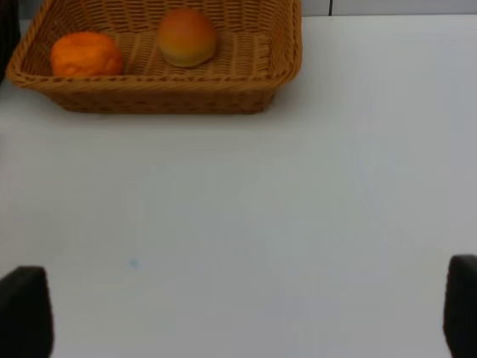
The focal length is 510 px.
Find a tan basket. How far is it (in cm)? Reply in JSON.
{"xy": [254, 13], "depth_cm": 61.9}
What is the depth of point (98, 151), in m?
0.520
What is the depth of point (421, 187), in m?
0.463
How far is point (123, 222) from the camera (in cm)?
45.8
